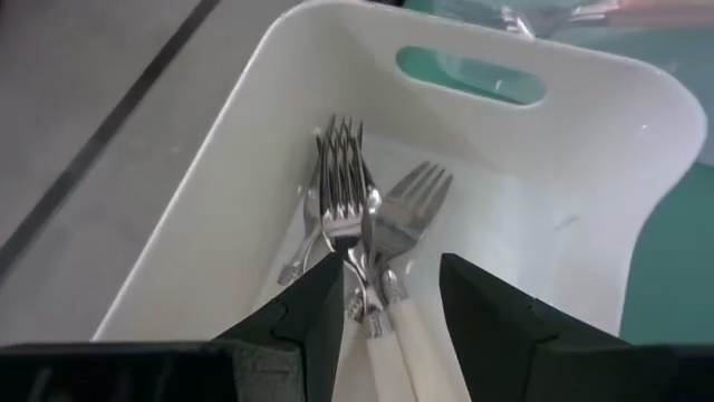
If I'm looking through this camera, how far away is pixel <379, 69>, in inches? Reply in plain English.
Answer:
Pixel <379, 69> sits 5.4 inches from the camera.
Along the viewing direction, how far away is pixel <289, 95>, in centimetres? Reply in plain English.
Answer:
Pixel <289, 95> appears at a camera distance of 13.6 centimetres.
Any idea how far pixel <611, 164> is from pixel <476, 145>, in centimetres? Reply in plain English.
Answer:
Measured point to point, pixel <611, 164> and pixel <476, 145> are 4.9 centimetres apart.
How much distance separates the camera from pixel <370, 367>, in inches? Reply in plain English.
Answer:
Pixel <370, 367> lies at roughly 5.7 inches from the camera.
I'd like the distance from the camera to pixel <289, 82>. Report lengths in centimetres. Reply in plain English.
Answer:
The distance from the camera to pixel <289, 82> is 13.3 centimetres.
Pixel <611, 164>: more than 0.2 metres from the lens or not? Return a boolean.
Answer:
False
